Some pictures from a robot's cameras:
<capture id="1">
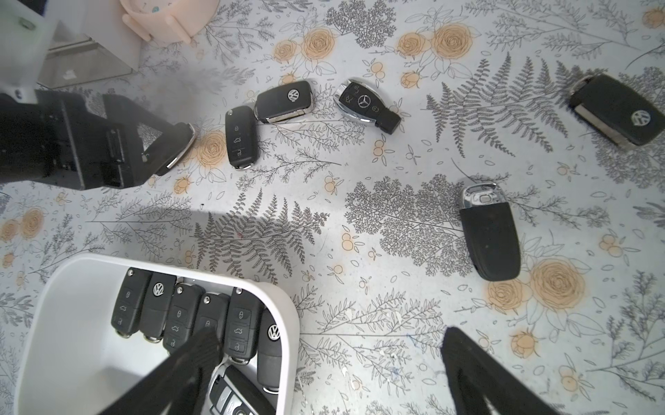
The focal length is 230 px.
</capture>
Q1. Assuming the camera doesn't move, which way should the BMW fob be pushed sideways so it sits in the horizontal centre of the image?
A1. left

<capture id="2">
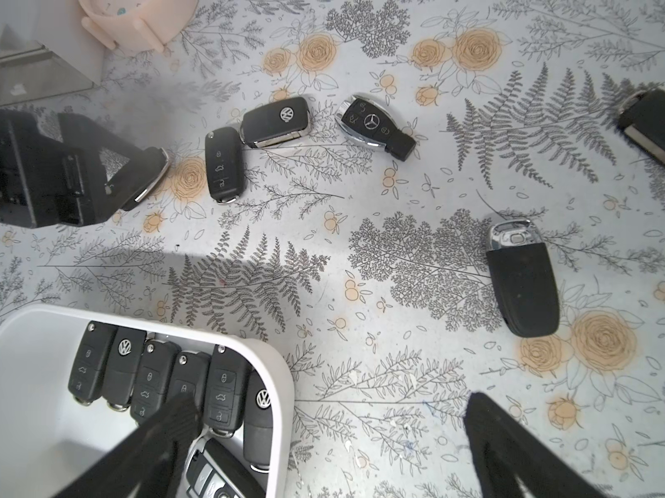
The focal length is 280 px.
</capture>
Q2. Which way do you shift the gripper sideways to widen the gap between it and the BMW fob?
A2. left

